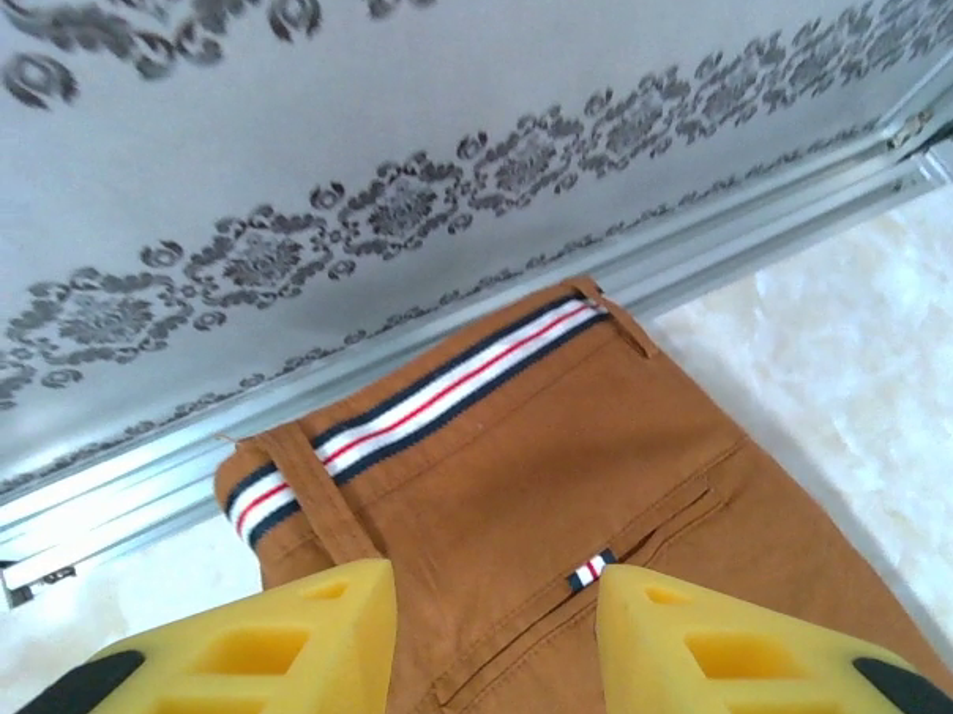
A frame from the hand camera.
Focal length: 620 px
My fingers vs the cloth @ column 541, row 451: how far apart, left to right? -> 0.020 metres right
Estimate how far from the lens the cloth is. -> 0.289 metres
